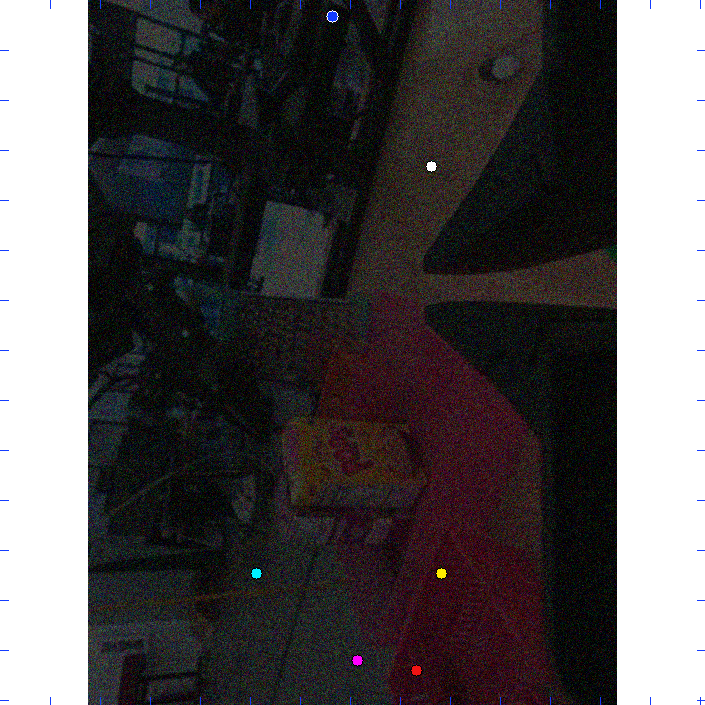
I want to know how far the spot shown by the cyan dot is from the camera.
185.7 in
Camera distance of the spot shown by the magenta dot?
95.6 in
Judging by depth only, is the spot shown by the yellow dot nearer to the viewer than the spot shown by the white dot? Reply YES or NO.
YES
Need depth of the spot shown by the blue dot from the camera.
35.0 in
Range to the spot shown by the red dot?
14.2 in
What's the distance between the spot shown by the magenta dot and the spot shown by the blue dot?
105.5 in
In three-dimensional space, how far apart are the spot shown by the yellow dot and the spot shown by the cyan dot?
194.1 in
